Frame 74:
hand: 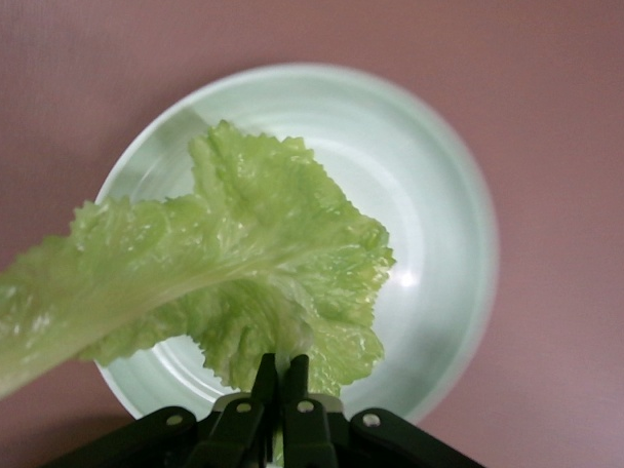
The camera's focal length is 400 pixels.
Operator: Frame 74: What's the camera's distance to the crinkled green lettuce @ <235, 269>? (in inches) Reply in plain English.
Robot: Seen from the camera, the crinkled green lettuce @ <235, 269> lies at a depth of 5.4 inches.
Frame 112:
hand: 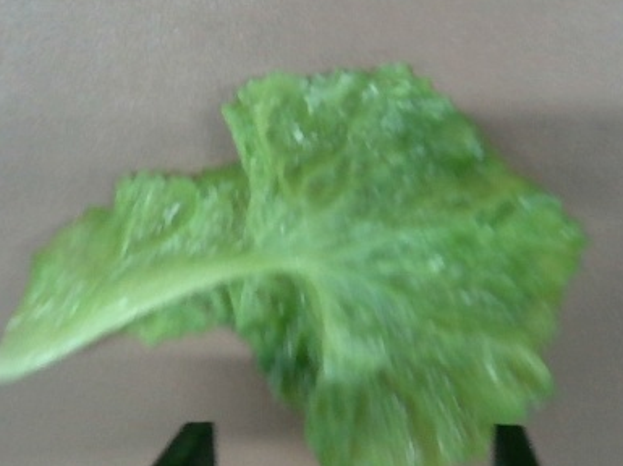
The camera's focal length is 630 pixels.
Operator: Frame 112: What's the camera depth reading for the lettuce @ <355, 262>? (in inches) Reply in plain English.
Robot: By my estimate, the lettuce @ <355, 262> is 7.2 inches from the camera.
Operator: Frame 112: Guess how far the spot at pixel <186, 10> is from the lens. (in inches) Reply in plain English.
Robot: The range from the camera to the spot at pixel <186, 10> is 7.3 inches.
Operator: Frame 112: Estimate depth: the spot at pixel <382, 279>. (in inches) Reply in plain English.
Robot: The distance between the lens and the spot at pixel <382, 279> is 7.2 inches.
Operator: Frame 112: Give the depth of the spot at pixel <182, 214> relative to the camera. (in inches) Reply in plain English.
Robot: The spot at pixel <182, 214> lies at roughly 7.5 inches from the camera.
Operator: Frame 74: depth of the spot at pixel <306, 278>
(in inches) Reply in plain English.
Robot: Along the camera's viewing axis, the spot at pixel <306, 278> is 5.7 inches out.
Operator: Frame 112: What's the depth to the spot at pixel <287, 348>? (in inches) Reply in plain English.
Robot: From the lens, the spot at pixel <287, 348> is about 8.0 inches away.
